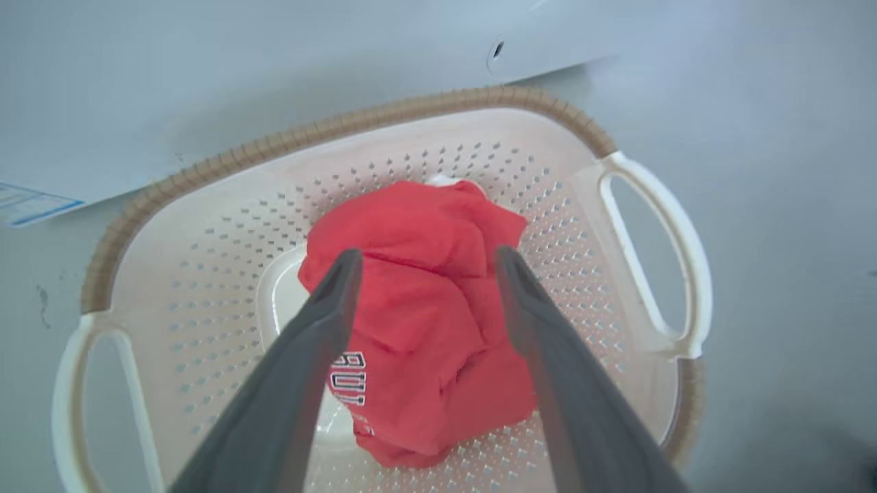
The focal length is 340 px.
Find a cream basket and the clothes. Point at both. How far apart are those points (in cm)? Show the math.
Cream basket: at (206, 239), depth ≈ 21.7 cm
Clothes: at (417, 301), depth ≈ 21.7 cm
Offset across the image ≈ 14.2 cm
Depth offset = 21.7 - 21.7 = 0.0 cm
Distance = √(offset across the image² + depth offset²) = √(14.2² + 0.0²) = 14.2 cm
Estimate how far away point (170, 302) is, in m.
0.200
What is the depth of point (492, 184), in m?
0.282
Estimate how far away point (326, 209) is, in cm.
27.1
